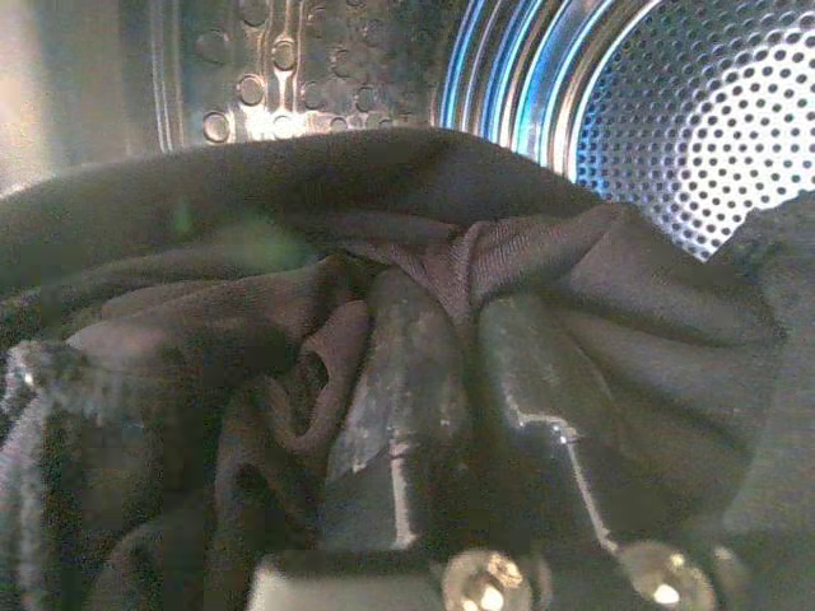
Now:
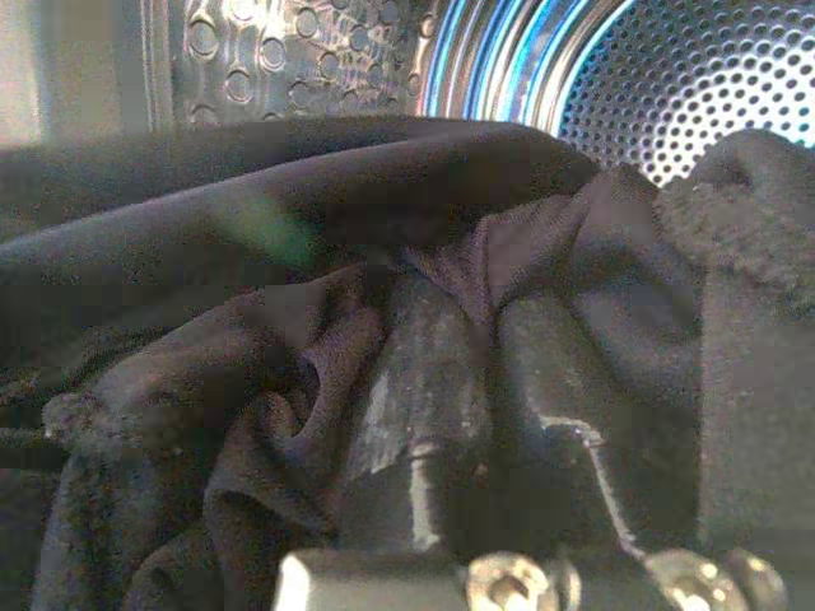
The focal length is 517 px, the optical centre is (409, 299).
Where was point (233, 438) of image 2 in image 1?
on the gripper
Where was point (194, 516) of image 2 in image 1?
on the gripper
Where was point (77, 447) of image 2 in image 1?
on the gripper
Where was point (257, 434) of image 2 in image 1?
on the gripper
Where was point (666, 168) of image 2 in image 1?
[705, 211]
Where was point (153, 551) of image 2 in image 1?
on the gripper
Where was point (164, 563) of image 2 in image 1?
on the gripper
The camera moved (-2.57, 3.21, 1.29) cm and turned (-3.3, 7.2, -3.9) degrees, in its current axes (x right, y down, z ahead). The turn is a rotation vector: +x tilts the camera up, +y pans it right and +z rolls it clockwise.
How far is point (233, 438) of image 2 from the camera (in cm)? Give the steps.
In image 1: it moves with the camera, so can't triangulate
Estimated depth: about 7.1 cm
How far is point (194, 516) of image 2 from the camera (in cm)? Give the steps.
In image 1: it moves with the camera, so can't triangulate
Estimated depth: about 6.8 cm
